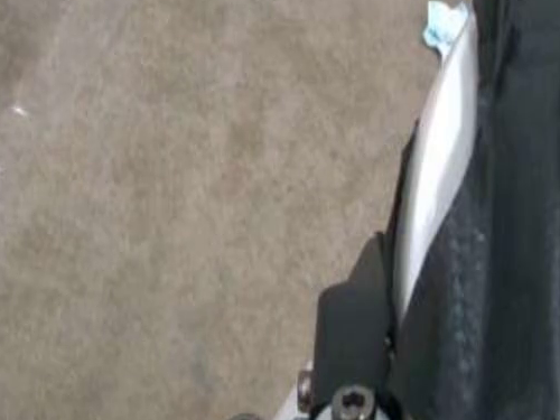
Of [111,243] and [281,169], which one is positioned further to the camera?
[281,169]

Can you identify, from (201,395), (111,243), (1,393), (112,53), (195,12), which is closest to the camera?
(1,393)

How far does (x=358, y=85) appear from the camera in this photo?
0.860m

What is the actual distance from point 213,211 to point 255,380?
16.5cm

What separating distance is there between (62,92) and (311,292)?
0.328m

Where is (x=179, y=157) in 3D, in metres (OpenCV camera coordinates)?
(-0.115, -0.045, 0.673)

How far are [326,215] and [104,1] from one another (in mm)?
352

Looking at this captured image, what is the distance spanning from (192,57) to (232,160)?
135 mm

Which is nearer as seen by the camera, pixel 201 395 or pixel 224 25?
pixel 201 395

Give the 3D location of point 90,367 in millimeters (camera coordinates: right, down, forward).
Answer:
(-171, 109, 517)

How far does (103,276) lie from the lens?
0.566 metres

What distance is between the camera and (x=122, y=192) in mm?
622

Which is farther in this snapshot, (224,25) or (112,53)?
(224,25)

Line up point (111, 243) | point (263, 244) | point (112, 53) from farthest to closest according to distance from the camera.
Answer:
point (112, 53)
point (263, 244)
point (111, 243)

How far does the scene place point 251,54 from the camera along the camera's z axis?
809 mm

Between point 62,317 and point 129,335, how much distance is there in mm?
60

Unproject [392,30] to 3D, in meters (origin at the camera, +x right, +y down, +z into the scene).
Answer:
(0.203, -0.237, 0.975)

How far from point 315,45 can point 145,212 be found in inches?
14.88

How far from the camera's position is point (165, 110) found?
2.299ft

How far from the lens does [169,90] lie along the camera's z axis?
0.719 metres

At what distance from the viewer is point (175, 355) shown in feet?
1.799

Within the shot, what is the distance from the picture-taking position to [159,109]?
698 millimetres

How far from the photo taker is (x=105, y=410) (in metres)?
0.502
